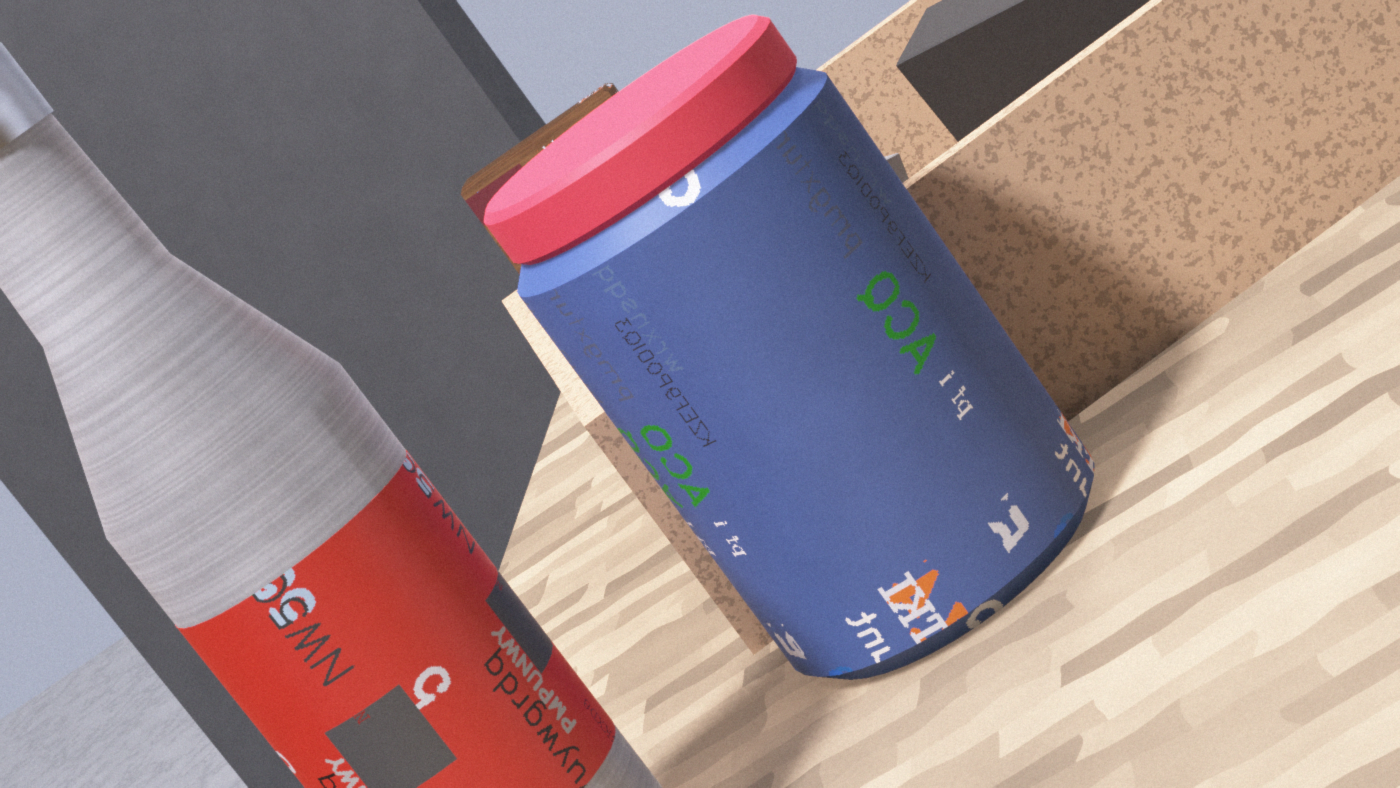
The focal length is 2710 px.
<question>Measure the straight-line distance from point [283, 545] to the jar at [795, 355]. Use cm.</question>
<answer>12.5 cm</answer>
<question>How far away from the viewer does the jar at [795, 355] sit? Use cm.</question>
<answer>59.6 cm</answer>
<question>Find the depth of point [1268, 97]. Use cm.</question>
<answer>69.7 cm</answer>
<question>Need depth of point [457, 244] from the camera. Use cm.</question>
<answer>289.7 cm</answer>
<question>Point [445, 31] farther than point [1014, 226] by? Use cm.</question>
<answer>215.7 cm</answer>
